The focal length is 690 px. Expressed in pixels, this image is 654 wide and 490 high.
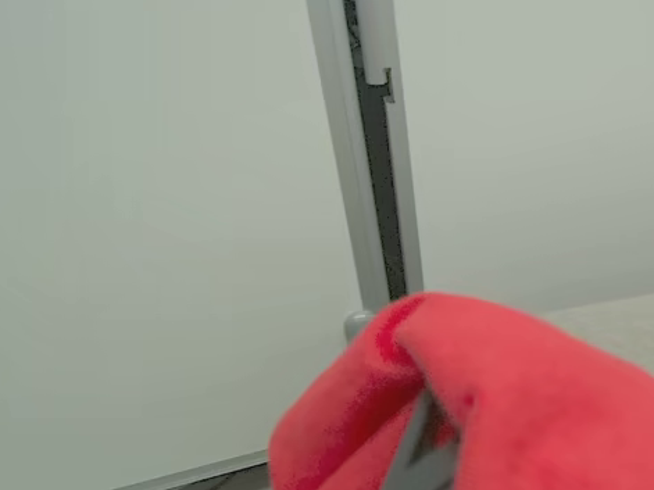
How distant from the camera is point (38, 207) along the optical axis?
0.70m

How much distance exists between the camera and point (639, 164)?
74.2cm

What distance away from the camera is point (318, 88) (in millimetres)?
687

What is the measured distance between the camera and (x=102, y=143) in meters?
0.69

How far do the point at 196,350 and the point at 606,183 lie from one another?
496 millimetres

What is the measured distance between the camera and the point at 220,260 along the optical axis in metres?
0.74

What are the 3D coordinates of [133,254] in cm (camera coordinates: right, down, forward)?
(-18.5, 1.3, 73.2)

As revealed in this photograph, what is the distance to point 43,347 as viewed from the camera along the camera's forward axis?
0.76 metres

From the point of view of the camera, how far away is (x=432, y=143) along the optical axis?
28.30 inches

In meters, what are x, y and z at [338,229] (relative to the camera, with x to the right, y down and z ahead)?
(0.012, -0.016, 0.746)

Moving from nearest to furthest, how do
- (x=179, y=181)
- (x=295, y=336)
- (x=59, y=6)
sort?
(x=59, y=6), (x=179, y=181), (x=295, y=336)

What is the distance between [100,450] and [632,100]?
71.0cm

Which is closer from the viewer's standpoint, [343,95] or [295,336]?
[343,95]

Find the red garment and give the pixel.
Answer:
(556, 460)

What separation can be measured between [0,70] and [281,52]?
0.751 ft

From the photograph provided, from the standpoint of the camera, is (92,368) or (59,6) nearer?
(59,6)

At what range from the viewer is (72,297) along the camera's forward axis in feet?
2.43

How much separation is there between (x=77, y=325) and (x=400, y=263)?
0.34 metres
